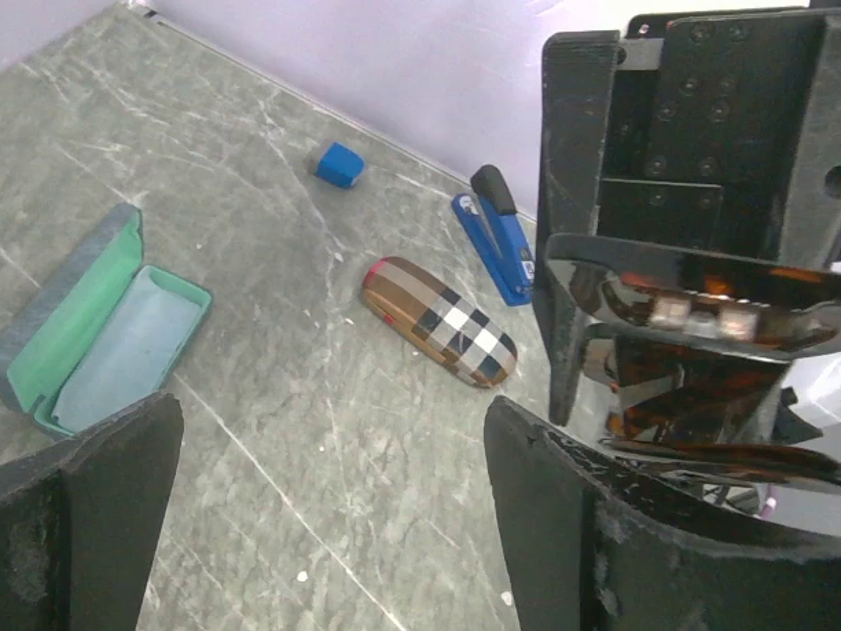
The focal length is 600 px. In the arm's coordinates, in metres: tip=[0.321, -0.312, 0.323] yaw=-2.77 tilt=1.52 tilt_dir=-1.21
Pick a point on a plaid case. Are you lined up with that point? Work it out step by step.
Plaid case: pixel (422, 308)
Going straight down, the gripper lands at: (210, 625)
Offset right in the image ≈ 0.144 m
Offset up in the image ≈ 0.263 m
Image right, in the arm's axes = (cos(yaw), sin(yaw)) = (cos(-2.77), sin(-2.77)) = (-0.932, -0.363)
Image up, in the arm's axes = (-sin(yaw), cos(yaw)) = (0.363, -0.932)
Move = offset right × image right + offset up × image up = 0.144 × (-0.932, -0.363) + 0.263 × (0.363, -0.932) = (-0.039, -0.297) m
Target = tip + move = (0.321, -0.312) + (-0.039, -0.297) = (0.282, -0.609) m
Length of the move = √((-0.039)² + (-0.297)²) = 0.300 m
Lined up (within 0.02 m)? 0.300 ≥ 0.02, so no
